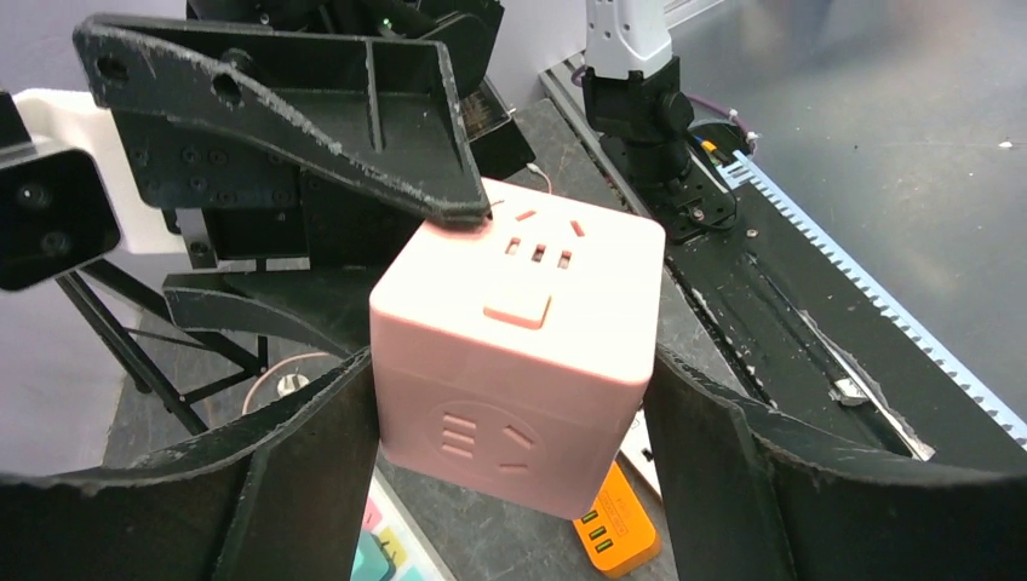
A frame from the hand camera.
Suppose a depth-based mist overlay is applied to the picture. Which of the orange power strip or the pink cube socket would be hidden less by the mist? the pink cube socket
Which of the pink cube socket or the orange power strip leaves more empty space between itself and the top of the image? the orange power strip
